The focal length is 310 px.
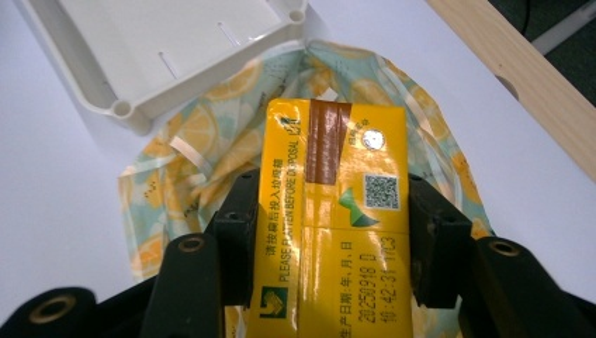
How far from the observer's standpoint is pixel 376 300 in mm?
78

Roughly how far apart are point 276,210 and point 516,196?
282 mm

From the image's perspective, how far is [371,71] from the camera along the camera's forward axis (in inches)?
9.13

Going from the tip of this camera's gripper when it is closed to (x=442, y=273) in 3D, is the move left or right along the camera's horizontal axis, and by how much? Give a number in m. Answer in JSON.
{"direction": "right", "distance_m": 0.026}

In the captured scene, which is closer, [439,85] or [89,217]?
[89,217]

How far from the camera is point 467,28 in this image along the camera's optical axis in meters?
0.350

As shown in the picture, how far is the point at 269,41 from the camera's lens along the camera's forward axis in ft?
0.882

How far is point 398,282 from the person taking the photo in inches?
3.13

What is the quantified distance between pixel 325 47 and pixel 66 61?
0.674ft

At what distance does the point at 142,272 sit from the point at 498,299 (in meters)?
0.238

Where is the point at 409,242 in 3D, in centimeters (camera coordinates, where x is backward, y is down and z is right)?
(-8.4, 2.0, 3.1)

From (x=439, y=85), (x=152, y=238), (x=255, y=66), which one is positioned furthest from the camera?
(x=439, y=85)

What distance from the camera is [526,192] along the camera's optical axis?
0.916 feet

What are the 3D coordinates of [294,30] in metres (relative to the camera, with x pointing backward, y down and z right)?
(-0.276, -0.125, -0.003)

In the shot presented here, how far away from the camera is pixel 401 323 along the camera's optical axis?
0.252 feet

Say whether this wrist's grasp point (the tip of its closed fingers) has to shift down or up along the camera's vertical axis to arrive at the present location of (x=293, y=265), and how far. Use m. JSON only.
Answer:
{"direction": "down", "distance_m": 0.019}

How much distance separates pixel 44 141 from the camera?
0.851ft

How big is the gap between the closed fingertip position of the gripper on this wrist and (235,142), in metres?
0.119

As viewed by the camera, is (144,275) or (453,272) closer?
(453,272)

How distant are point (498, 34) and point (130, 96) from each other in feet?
1.334

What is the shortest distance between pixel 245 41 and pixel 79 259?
23.5 cm

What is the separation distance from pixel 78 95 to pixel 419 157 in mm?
271

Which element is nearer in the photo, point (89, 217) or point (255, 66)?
point (255, 66)

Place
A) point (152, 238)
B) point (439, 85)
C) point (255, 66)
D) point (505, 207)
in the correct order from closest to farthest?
point (255, 66), point (152, 238), point (505, 207), point (439, 85)

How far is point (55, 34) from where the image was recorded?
254mm

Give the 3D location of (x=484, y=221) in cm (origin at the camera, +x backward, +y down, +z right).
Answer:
(-24.0, 4.2, 14.8)

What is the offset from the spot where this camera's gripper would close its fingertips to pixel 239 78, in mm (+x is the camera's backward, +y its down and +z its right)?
(-103, -70, -50)
